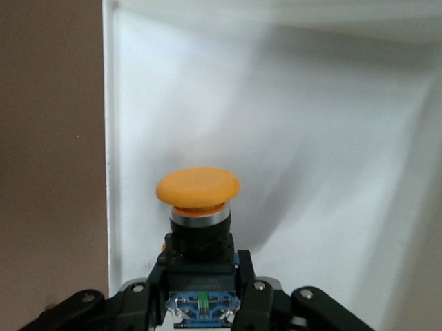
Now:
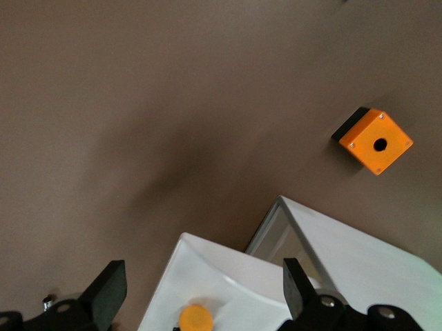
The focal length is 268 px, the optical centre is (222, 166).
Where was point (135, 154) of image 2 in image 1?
[76, 63]
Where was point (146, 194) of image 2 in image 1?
hidden
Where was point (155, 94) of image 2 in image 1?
out of view
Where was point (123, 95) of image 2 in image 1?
out of view
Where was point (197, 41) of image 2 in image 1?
out of view
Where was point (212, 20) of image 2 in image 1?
out of view
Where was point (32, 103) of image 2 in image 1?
out of view
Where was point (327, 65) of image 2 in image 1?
out of view
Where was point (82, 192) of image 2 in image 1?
[28, 146]
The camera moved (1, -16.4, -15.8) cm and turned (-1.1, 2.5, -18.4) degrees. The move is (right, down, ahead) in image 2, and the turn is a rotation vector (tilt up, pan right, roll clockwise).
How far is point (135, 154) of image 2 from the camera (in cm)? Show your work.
Match in image 1: (76, 63)
Lens distortion: small
Corrected for the turn = (76, 63) rotated by (1.1, -2.5, 18.4) degrees = (102, 11)
Parallax in y = 11 − 154 = -143 px
Pixels from centre = 11 − 166 = -155 px
Depth = (focal length × move down − pixels from centre × move ahead) / parallax = (268 × (-16.4) − (-155) × (-15.8)) / (-143) = (-4395.2 − 2449) / (-143) = -6844.2 / (-143) = 47.9 cm
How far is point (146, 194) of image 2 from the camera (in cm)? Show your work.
Match in image 1: hidden, so can't triangulate
Estimated depth ≈ 50.5 cm
